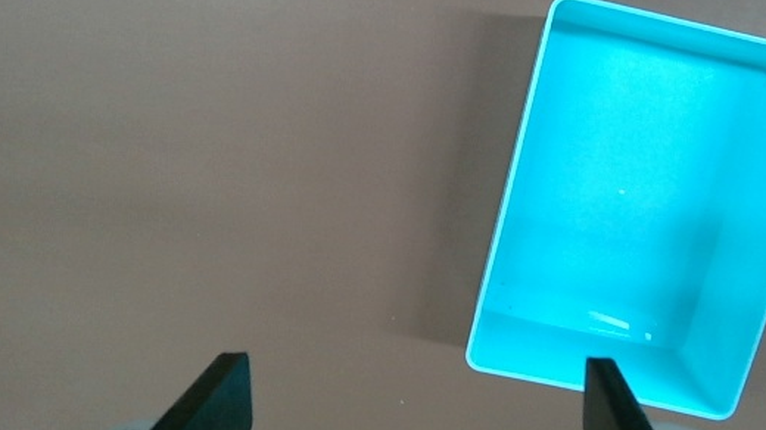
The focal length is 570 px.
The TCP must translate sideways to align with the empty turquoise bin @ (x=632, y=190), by 0.184 meters to the right.
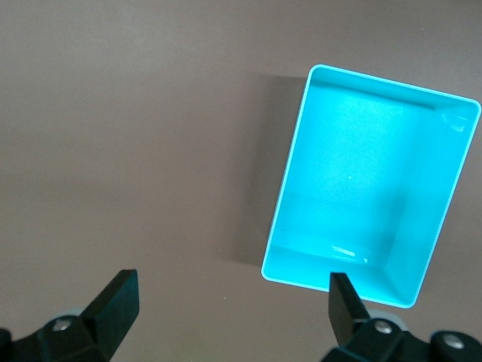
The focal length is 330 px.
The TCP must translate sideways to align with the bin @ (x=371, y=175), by 0.209 meters to the right.
